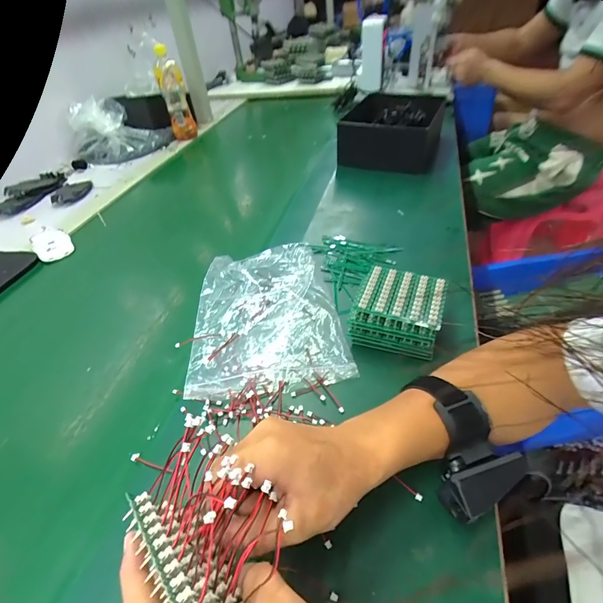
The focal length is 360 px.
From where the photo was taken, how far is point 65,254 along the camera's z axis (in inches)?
24.45

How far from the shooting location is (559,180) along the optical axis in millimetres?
1109

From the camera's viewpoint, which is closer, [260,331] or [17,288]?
[260,331]

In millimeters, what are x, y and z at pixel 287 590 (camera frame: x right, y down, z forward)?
(-7, 151, 186)

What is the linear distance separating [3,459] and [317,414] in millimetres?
310

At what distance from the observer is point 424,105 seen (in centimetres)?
107.2

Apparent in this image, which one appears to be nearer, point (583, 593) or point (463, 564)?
point (463, 564)

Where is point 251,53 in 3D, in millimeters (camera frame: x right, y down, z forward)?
(-195, -975, 1398)

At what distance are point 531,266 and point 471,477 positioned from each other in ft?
2.616

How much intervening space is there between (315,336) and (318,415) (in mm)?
102

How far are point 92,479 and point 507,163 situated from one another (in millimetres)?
1313

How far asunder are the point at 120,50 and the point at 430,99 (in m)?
0.993

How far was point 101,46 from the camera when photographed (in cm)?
117.7

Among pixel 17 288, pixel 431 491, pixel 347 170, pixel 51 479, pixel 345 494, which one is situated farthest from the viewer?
pixel 347 170

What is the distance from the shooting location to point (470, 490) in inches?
9.95

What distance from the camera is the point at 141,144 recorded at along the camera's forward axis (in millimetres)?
965

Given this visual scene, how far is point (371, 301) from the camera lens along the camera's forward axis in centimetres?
43.0

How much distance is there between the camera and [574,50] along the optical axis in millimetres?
1048

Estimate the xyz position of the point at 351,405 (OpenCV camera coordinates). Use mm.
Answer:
(49, 102, 348)

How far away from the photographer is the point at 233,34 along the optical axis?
1.395m

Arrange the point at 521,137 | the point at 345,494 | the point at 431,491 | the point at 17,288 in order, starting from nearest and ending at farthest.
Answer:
the point at 345,494 < the point at 431,491 < the point at 17,288 < the point at 521,137

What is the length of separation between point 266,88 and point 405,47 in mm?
539

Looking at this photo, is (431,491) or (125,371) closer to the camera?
(431,491)
